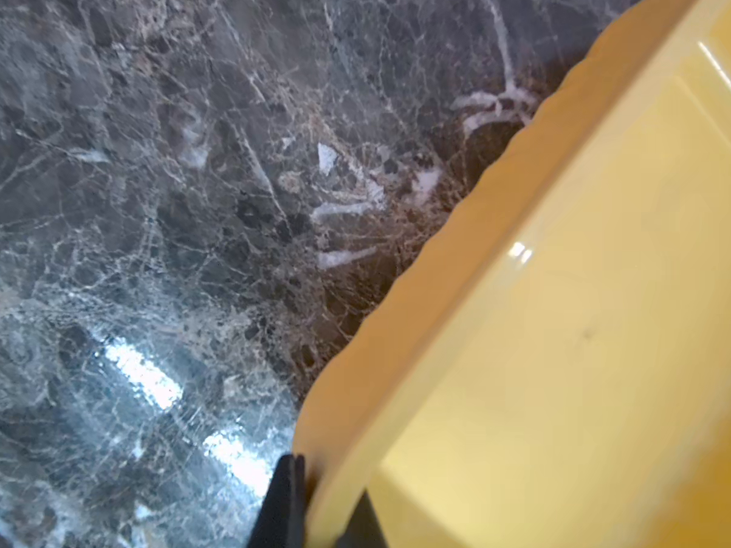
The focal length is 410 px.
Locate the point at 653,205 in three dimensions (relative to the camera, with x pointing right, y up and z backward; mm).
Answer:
(104, 24, -162)

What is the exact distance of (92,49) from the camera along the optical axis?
129mm

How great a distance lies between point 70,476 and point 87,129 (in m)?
0.117

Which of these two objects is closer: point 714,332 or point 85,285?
point 85,285

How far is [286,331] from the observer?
15.4cm

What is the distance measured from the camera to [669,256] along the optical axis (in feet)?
0.546

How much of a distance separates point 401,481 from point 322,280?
0.230 ft

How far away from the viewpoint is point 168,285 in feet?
0.467

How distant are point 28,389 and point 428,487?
145mm

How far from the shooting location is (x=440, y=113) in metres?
0.160

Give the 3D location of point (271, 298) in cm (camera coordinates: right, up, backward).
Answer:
(-3.6, -0.8, -15.1)

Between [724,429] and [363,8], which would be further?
[724,429]

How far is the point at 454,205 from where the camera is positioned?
164 mm

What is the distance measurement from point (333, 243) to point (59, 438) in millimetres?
119

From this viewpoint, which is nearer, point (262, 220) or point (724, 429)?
point (262, 220)

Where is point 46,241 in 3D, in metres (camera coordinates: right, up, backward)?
(-0.113, 0.011, -0.132)

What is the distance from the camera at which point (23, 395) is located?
5.29 inches

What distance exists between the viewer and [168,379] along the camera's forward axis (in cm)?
14.5

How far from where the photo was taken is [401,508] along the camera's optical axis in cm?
14.6

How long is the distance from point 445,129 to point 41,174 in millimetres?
149

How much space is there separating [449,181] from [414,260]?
3.3 cm
